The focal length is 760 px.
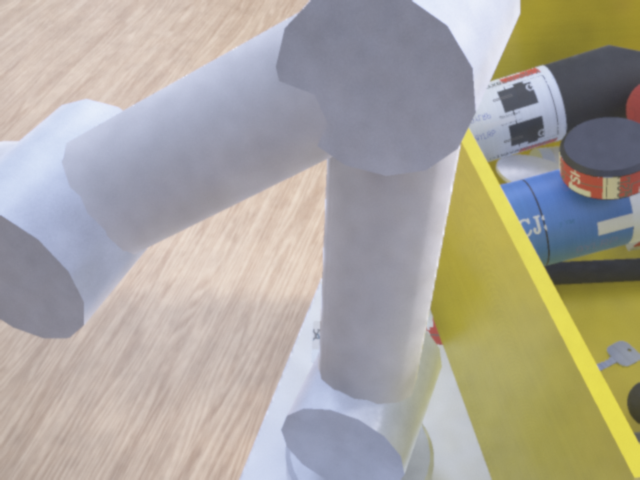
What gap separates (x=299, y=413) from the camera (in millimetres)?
539

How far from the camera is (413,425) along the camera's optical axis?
548 millimetres

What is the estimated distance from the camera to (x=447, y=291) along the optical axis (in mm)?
729

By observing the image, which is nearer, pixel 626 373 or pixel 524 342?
pixel 524 342

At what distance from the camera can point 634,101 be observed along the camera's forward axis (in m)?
0.794

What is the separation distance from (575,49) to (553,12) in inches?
2.54

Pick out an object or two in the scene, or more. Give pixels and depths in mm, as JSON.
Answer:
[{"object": "key", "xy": [620, 356], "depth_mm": 748}]

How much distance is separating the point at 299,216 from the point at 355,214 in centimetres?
158.8

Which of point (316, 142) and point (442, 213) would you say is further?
point (442, 213)

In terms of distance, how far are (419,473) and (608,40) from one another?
59.2cm

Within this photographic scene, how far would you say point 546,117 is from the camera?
0.842 meters

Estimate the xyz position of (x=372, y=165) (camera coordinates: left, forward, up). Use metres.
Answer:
(-0.026, 0.372, 0.036)

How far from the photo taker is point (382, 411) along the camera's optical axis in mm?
528

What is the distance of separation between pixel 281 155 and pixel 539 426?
0.294 meters

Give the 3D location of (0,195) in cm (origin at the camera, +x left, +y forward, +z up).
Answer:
(15.9, 37.9, 2.2)

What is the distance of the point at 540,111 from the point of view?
840mm

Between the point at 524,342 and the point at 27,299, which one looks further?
the point at 524,342

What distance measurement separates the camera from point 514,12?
1.274 ft
